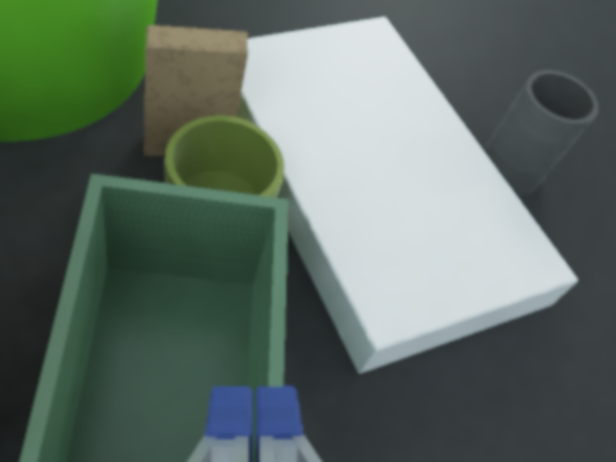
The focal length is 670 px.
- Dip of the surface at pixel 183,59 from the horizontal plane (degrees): 90 deg
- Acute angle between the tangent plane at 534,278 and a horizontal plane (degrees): 0 deg
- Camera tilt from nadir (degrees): 36 deg
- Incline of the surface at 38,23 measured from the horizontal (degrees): 88 deg
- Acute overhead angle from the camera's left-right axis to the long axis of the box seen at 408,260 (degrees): 65 deg
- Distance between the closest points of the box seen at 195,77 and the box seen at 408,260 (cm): 0.6 cm
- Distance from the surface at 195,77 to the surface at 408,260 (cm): 10.6 cm
